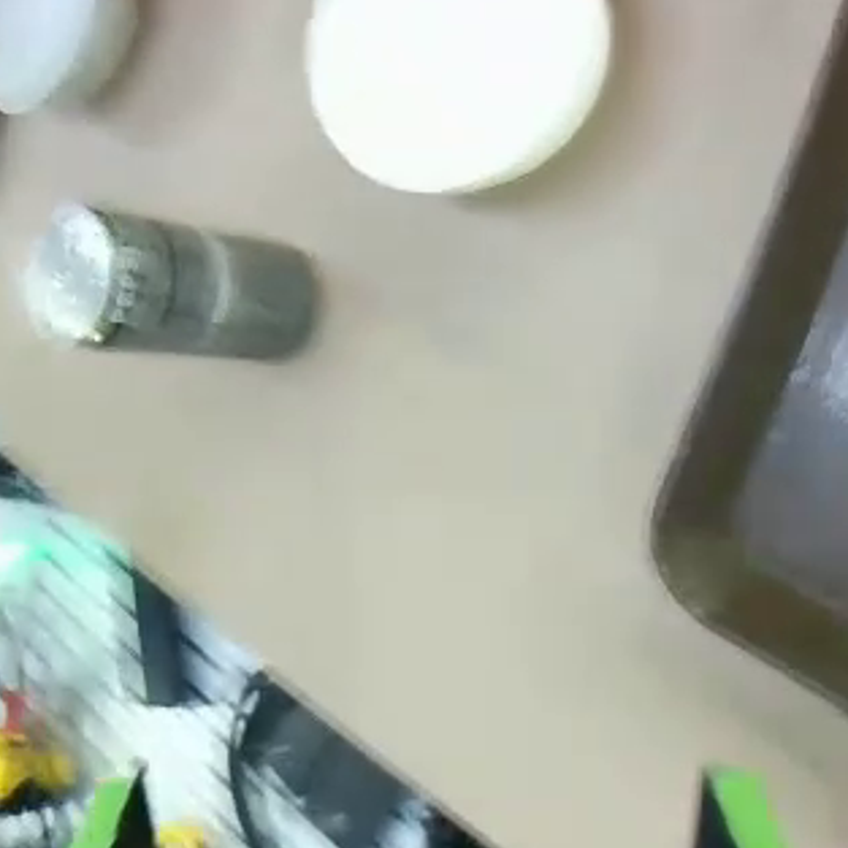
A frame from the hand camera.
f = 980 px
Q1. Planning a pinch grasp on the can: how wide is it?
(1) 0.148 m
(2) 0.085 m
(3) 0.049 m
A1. (3)

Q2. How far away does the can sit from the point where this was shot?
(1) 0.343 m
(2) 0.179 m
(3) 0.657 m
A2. (1)

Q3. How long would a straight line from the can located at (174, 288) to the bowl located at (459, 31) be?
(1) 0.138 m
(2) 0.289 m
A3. (1)

